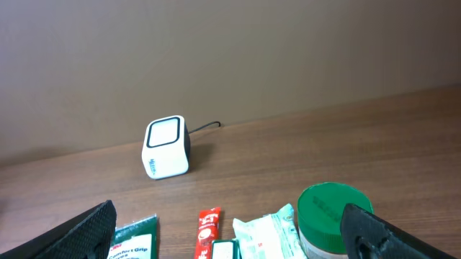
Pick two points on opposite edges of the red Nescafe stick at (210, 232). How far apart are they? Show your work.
True size ≈ 2.8 cm
Opposite edges: (198, 231), (218, 234)
Size in pixels = √((218 − 198)² + (234 − 231)²) = 20 px
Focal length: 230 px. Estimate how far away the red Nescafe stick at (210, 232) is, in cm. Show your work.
Distance from the camera = focal length × true size / size in pixels = 230 × 2.8 / 20 = 32.2 cm
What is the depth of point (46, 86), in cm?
62.9
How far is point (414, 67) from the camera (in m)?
0.537
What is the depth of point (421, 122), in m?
0.440
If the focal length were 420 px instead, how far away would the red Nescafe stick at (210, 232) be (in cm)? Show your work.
Distance from the camera = focal length × true size / size in pixels = 420 × 2.8 / 20 = 58.8 cm
